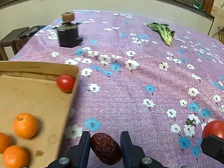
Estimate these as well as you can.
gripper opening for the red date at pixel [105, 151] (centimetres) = 2.1
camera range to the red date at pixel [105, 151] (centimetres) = 10.4
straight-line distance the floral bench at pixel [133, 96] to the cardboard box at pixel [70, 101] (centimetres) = 11.1
